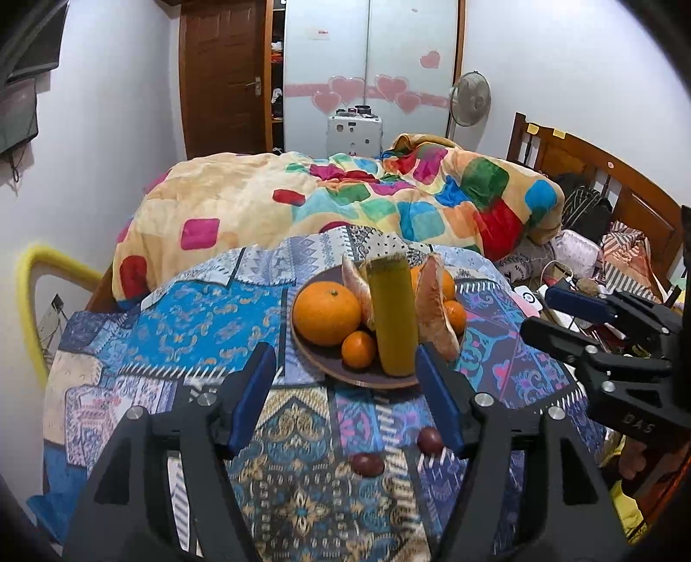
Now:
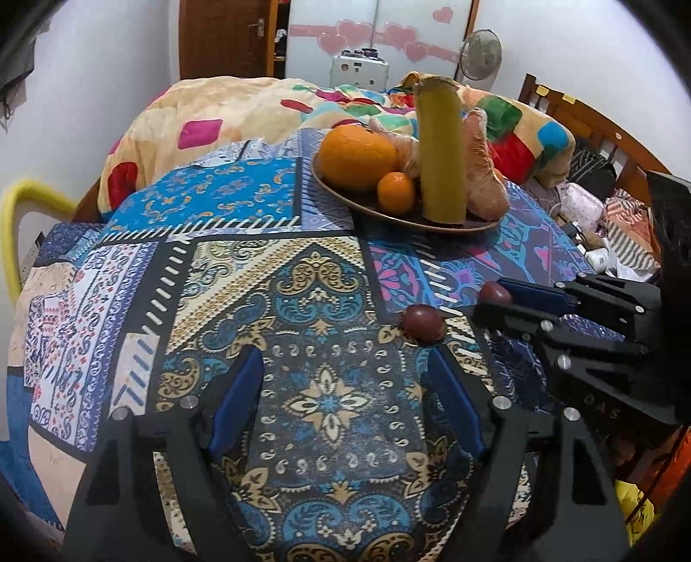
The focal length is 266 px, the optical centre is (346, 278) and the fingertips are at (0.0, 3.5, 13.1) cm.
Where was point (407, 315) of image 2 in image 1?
[355, 461]
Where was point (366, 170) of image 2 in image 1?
[331, 334]
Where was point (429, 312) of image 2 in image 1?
[371, 459]
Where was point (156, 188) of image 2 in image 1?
[166, 318]
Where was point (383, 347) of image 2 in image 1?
[337, 478]
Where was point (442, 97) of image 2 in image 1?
[390, 276]
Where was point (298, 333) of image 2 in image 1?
[283, 468]
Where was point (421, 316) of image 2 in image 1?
[365, 463]
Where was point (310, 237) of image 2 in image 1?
[291, 388]
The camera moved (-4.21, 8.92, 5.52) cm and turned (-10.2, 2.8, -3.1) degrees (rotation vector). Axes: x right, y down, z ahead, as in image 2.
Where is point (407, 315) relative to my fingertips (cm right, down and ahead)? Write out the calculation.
Same point in image 1: (355, 461)
Lens distortion: too large to triangulate
Depth by eye ≈ 13.9 cm
Right of the camera = (x − centre x) × depth ÷ focal length = (407 − 346) × 13.9 ÷ 266 = 3.2 cm
Down from the camera = (y − centre y) × depth ÷ focal length = (315 − 278) × 13.9 ÷ 266 = 1.9 cm
Offset = (right, down, depth) − fingertips = (3.2, 1.9, 13.9) − (0.0, 3.5, 13.1) = (3.2, -1.6, 0.8) cm
If I closed now, would that point be between the fingertips? maybe
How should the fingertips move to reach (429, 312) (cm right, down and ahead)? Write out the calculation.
Same point in image 1: (371, 459)
Lens distortion: too large to triangulate
Depth by eye ≈ 13.6 cm
Right of the camera ≈ 4.4 cm
Down from the camera ≈ 1.8 cm
Offset = (right, down, depth) − fingertips = (4.4, 1.8, 13.6) − (0.0, 3.5, 13.1) = (4.4, -1.7, 0.5) cm
If I closed now, would that point be between the fingertips? maybe
